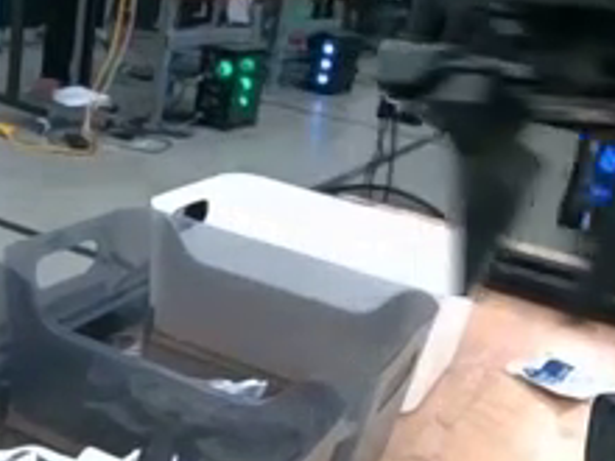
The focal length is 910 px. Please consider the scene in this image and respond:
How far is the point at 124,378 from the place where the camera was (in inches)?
15.11

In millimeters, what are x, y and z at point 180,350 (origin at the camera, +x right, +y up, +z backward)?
(-78, -73, -543)

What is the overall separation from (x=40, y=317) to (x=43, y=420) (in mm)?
52

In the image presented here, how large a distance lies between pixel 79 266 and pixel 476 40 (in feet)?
0.919

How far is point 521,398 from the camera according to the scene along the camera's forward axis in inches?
22.41

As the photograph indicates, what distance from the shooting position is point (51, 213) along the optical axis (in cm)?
291.9

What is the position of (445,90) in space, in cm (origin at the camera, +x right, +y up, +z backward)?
(4.9, 5.1, -34.4)

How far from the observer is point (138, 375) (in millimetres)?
380

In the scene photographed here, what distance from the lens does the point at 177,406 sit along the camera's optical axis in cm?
37.6

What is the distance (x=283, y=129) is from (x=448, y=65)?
440.2 centimetres

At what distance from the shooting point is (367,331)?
0.492m

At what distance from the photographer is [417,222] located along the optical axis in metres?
0.590

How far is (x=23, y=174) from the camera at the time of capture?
327.2 centimetres

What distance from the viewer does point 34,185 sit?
124.07 inches

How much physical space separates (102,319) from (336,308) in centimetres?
13.6

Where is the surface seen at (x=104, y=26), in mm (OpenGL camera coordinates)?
(-949, 945, -4153)
